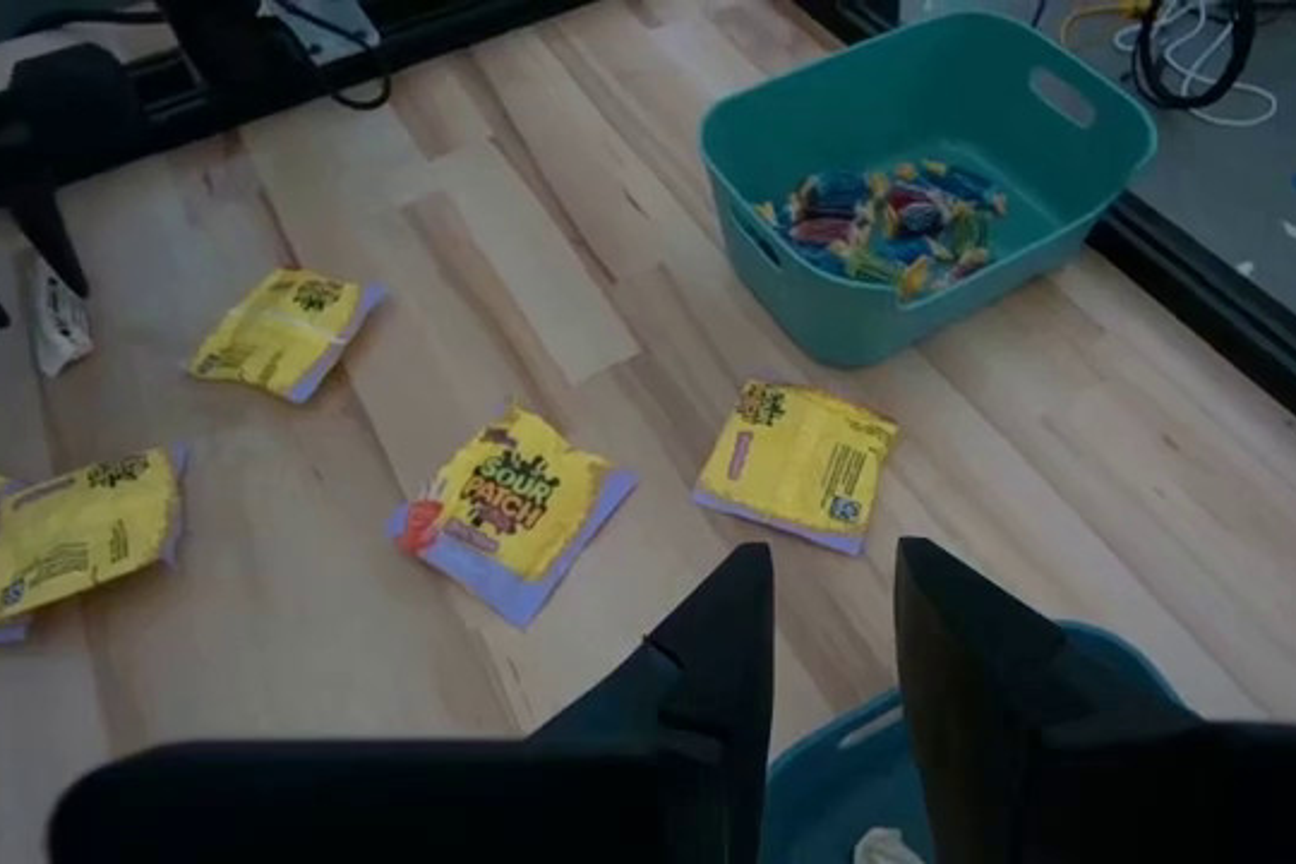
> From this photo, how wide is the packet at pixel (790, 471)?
7.7 centimetres
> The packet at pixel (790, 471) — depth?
35.7 centimetres
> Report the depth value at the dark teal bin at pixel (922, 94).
45.2 centimetres
